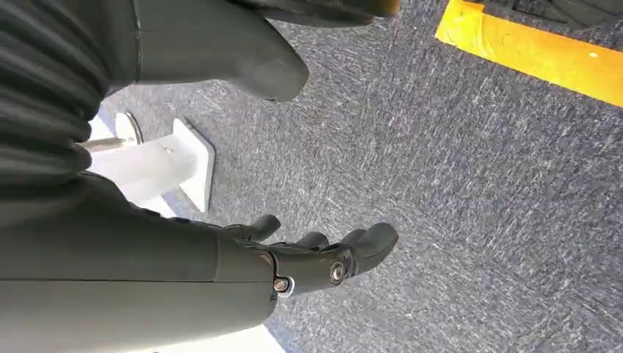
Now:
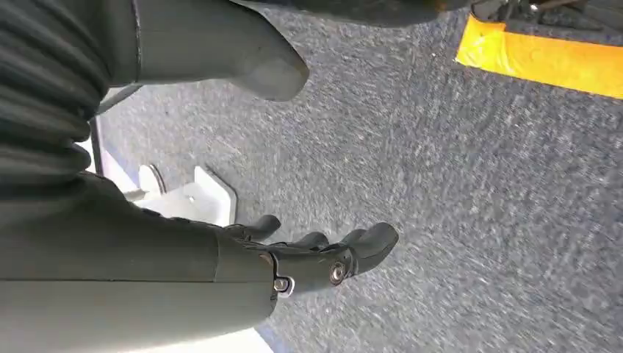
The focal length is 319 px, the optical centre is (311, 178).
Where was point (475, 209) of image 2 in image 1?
[437, 181]
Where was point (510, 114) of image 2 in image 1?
[477, 95]
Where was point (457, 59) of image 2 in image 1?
[436, 35]
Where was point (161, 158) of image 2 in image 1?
[139, 107]
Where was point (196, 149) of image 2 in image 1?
[175, 101]
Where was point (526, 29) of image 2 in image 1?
[502, 13]
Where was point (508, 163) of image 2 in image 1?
[469, 141]
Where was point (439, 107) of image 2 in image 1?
[415, 81]
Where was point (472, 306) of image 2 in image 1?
[424, 268]
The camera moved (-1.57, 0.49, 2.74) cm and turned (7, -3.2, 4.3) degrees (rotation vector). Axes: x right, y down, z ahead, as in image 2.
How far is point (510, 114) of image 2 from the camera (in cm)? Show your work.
Same point in image 1: (477, 95)
Lens distortion: small
Without the rotation = (477, 95) rotated by (-7, 3.2, -4.3) degrees = (490, 121)
Shift in x = 490 − 510 = -20 px
Pixels from centre = 490 − 311 = 179 px
Depth = (focal length × move right − pixels from centre × move ahead) ÷ shift = (319 × (-1.57) − 179 × 2.74) ÷ (-20) = (-500.83 − 490.46) ÷ (-20) = -991.29 ÷ (-20) = 49.6 cm
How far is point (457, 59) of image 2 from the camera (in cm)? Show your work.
Same point in image 1: (436, 35)
Lens distortion: small
Without the rotation = (436, 35) rotated by (-7, 3.2, -4.3) degrees = (441, 68)
Shift in x = 441 − 457 = -16 px
Pixels from centre = 441 − 311 = 130 px
Depth = (focal length × move right − pixels from centre × move ahead) ÷ shift = (319 × (-1.57) − 130 × 2.74) ÷ (-16) = (-500.83 − 356.2) ÷ (-16) = -857.03 ÷ (-16) = 53.6 cm
